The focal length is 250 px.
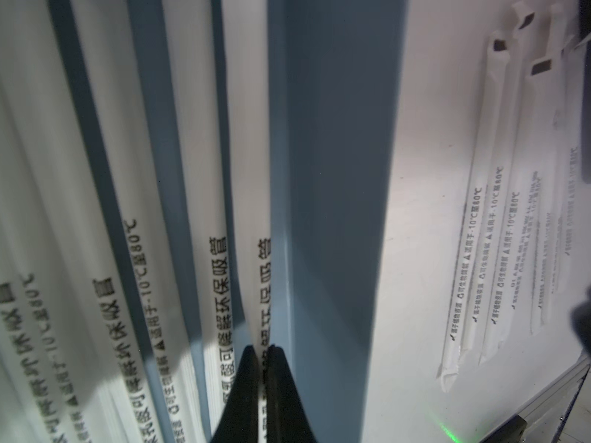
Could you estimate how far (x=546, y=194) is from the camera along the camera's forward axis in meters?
0.200

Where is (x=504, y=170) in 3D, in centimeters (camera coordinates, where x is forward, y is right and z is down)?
(16.6, 12.7, -2.9)

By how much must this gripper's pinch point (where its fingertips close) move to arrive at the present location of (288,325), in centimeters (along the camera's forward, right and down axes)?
(2.7, 0.6, -0.2)

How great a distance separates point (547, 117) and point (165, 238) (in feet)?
0.757

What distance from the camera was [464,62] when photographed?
0.125 meters

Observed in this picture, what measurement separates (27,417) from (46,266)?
0.052 metres

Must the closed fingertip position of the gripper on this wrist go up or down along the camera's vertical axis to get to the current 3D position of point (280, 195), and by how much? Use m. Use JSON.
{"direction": "up", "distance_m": 0.059}

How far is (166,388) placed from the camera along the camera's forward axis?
0.312 feet

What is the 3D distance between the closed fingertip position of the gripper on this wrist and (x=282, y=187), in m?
0.062

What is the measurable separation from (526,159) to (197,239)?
8.11 inches

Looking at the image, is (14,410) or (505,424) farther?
(505,424)

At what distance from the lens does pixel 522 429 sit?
36.2 centimetres

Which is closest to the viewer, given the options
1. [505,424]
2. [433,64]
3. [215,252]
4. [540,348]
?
[215,252]

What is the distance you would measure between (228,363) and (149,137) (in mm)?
90

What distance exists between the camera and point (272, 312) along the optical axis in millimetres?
114

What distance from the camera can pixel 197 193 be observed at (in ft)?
0.264

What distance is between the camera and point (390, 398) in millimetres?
190

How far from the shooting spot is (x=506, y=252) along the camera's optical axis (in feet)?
0.656

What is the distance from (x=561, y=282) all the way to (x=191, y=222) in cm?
35.6

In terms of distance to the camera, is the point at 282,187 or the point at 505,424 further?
the point at 505,424

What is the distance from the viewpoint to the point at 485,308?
0.697 feet

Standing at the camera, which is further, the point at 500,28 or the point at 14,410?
the point at 500,28

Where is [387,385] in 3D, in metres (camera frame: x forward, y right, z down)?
(0.182, 0.063, 0.108)

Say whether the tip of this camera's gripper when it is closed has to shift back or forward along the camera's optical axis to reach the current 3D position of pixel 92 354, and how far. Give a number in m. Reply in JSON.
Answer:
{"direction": "back", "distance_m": 0.017}

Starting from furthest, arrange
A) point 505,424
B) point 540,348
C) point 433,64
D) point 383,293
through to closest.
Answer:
point 505,424, point 540,348, point 383,293, point 433,64

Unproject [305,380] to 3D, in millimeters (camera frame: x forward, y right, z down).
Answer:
(129, 4, 76)

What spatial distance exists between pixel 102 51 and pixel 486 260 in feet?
0.767
